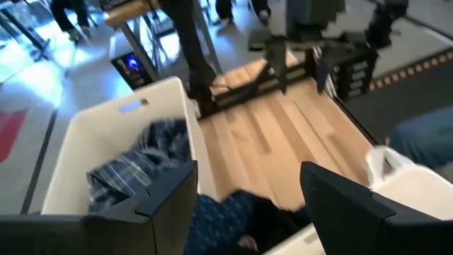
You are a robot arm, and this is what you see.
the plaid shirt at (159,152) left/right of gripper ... left
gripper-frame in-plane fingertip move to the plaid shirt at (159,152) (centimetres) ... left: 16 / down: 16
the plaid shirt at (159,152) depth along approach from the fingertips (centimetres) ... 35
